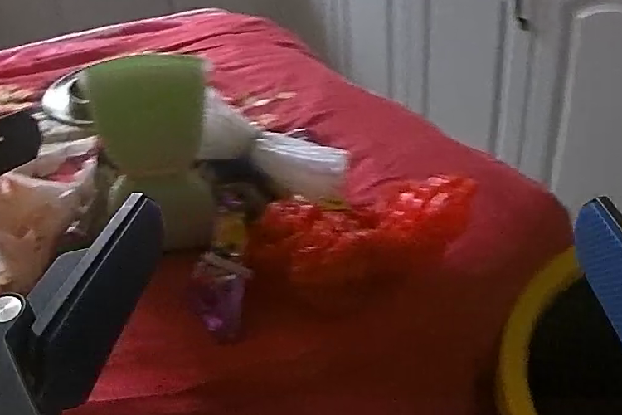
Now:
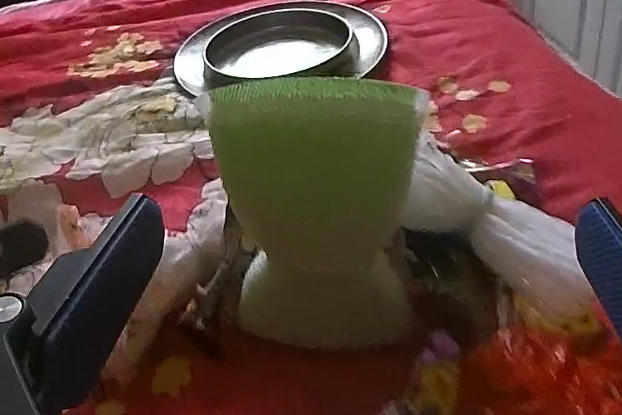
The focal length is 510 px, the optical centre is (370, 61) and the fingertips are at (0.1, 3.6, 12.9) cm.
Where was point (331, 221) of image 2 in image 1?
[158, 136]
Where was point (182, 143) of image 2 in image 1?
[56, 148]
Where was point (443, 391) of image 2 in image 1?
[237, 231]
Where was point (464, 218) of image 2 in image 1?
[244, 146]
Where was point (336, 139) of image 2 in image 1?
[157, 84]
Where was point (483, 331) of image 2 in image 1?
[262, 208]
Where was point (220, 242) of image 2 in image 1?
[92, 181]
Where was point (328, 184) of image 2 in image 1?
[155, 112]
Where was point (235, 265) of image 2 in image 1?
[103, 191]
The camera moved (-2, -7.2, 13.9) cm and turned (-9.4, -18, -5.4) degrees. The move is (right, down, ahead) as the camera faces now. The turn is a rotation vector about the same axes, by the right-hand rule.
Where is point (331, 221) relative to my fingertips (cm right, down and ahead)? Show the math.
Match in image 1: (158, 136)
Lens distortion: noticeable, but triangulation still works here
Corrected for the turn = (158, 136) rotated by (9.4, 18, 5.4) degrees = (328, 37)
Disparity in y = 37 - 221 = -184 px
Pixels from centre = 37 - 61 = -24 px
Depth = (focal length · move down - pixels from centre · move ahead) / disparity = (510 · (-7.2) - (-24) · 13.9) / (-184) = (-3672 - (-333.6)) / (-184) = -3338.4 / (-184) = 18.1 cm
Right of the camera ≈ -1.5 cm
Down from the camera ≈ 5.9 cm
From the fingertips = (right, down, depth) - fingertips = (-1.5, 5.9, 18.1) - (0.1, 3.6, 12.9) = (-1.6, 2.3, 5.2) cm
If I closed now, would that point be between the fingertips? no
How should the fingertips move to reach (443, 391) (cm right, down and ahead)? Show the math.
Match in image 1: (237, 231)
Lens distortion: too large to triangulate
Depth ≈ 15.3 cm
Right of the camera ≈ 2.6 cm
Down from the camera ≈ 11.8 cm
From the fingertips = (right, down, depth) - fingertips = (2.6, 11.8, 15.3) - (0.1, 3.6, 12.9) = (2.5, 8.2, 2.4) cm
If I closed now, would that point be between the fingertips? no
